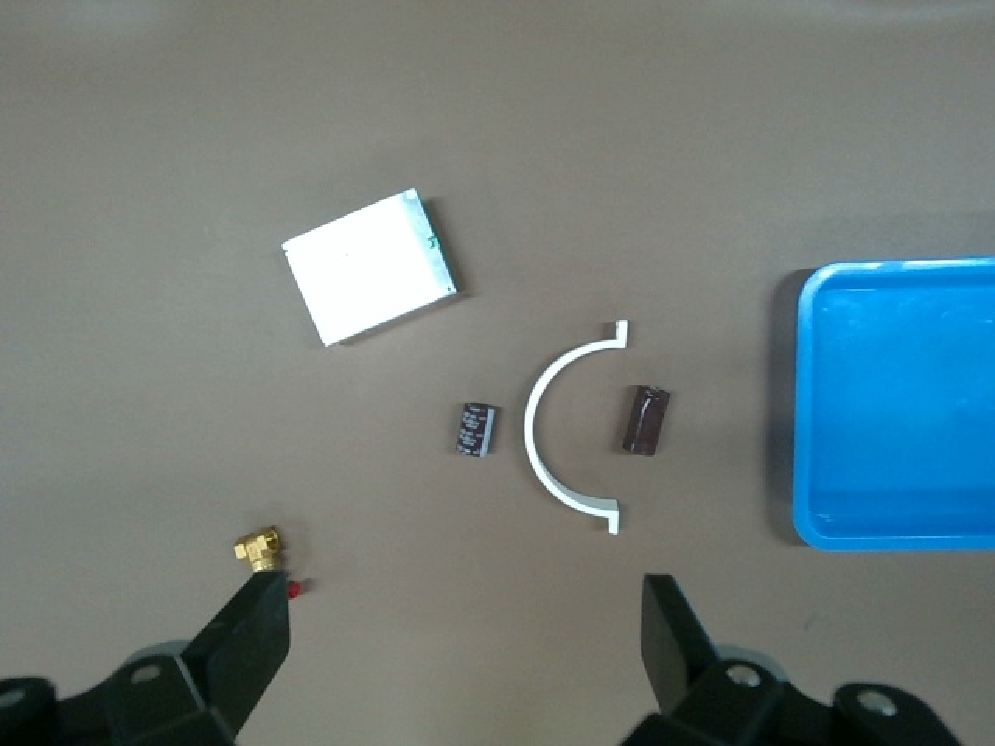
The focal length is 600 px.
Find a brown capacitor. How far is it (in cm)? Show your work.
Location: (641, 442)
Edge pixels: (637, 454), (654, 387)
Apparent size = √((654 − 637)² + (454 − 387)²) = 69 px
Physical size ≈ 6.4 cm
Depth = focal length × physical size / apparent size = 600 × 6.4 / 69 = 55.7 cm
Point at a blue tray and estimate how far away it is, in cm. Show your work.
Location: (896, 334)
Edge pixels: (893, 261), (893, 549)
Apparent size = 549 − 261 = 288 px
Physical size ≈ 26.1 cm
Depth = focal length × physical size / apparent size = 600 × 26.1 / 288 = 54.4 cm
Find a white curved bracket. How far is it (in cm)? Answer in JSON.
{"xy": [596, 505], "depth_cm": 56.9}
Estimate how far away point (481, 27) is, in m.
0.55
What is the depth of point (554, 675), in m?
0.61
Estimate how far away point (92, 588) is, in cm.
62.0
